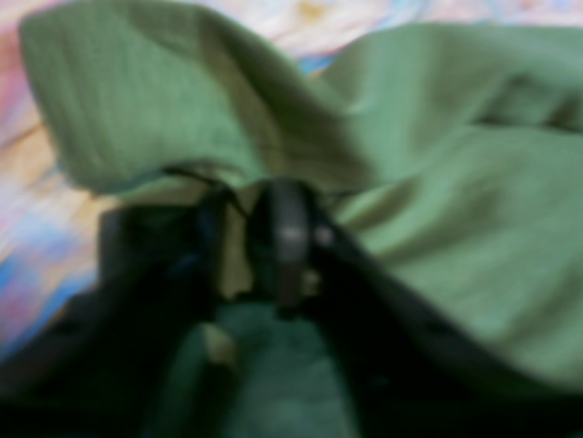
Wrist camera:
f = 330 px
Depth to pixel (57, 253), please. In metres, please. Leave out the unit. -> 0.097
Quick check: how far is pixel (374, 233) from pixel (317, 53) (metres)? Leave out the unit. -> 0.065
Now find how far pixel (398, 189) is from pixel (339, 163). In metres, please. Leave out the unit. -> 0.024
